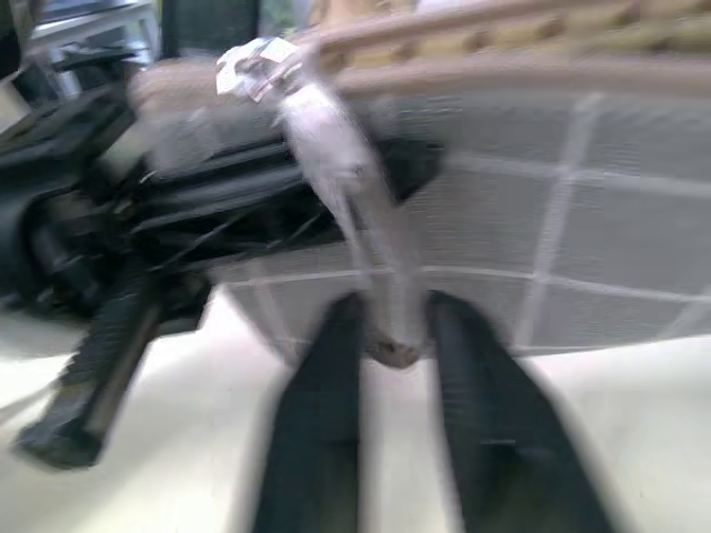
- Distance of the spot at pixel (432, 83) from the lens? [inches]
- The z-distance from the camera to the spot at pixel (432, 83) is 3.6 inches.
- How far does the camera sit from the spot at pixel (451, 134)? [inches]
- The camera sees the spot at pixel (451, 134) at a depth of 3.8 inches.
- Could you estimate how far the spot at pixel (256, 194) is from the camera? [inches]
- The distance between the lens and the spot at pixel (256, 194) is 3.6 inches.
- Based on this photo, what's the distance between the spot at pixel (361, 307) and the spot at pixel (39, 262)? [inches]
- The direct distance between the spot at pixel (361, 307) and the spot at pixel (39, 262) works out to 2.9 inches.
